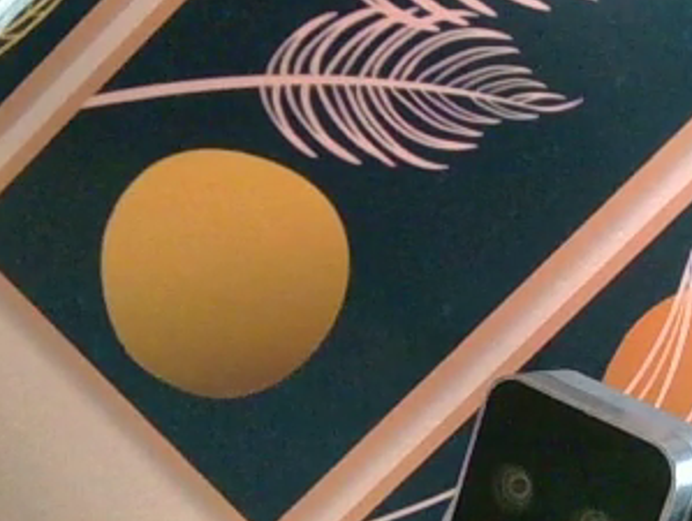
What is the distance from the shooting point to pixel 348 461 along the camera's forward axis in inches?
25.83

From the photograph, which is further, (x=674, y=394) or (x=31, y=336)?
(x=31, y=336)

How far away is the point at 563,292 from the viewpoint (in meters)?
0.637

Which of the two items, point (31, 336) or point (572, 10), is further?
point (31, 336)

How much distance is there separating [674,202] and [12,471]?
51.1cm

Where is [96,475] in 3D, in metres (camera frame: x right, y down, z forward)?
(-0.180, 0.156, 0.672)

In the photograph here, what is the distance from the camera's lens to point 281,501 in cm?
66.1

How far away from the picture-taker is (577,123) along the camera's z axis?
0.632 metres

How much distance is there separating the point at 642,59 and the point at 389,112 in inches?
7.05

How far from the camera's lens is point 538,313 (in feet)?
2.098

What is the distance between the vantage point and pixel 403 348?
0.650 metres

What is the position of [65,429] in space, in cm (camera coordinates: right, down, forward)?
(-20.1, 12.3, 67.4)

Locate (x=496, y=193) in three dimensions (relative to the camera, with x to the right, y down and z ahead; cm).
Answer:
(10.6, -4.7, 64.0)

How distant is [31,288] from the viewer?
2.219 feet

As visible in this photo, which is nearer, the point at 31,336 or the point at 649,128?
the point at 649,128

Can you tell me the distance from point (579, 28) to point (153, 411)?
40.5cm

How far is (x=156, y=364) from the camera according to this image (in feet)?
2.192

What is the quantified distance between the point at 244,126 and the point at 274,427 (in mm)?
215

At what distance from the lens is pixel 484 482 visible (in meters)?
0.182

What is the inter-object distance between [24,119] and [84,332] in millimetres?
157

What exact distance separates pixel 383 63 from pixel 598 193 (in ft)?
0.577
